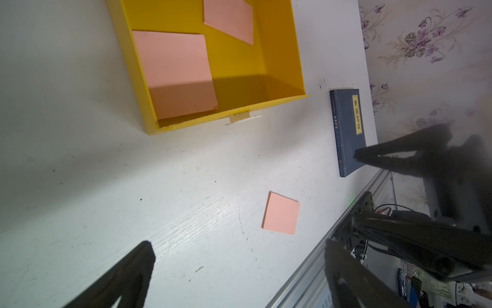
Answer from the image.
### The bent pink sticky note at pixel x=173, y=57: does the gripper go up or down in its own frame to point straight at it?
Up.

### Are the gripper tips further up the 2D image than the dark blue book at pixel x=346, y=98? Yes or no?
No.

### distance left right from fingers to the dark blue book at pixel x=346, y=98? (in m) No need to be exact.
Right 0.24 m.

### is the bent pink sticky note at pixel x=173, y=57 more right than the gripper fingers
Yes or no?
No.

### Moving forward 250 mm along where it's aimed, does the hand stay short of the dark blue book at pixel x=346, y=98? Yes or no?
Yes.

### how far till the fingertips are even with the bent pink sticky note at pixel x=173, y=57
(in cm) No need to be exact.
15 cm.

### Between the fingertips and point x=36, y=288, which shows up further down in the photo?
Point x=36, y=288.

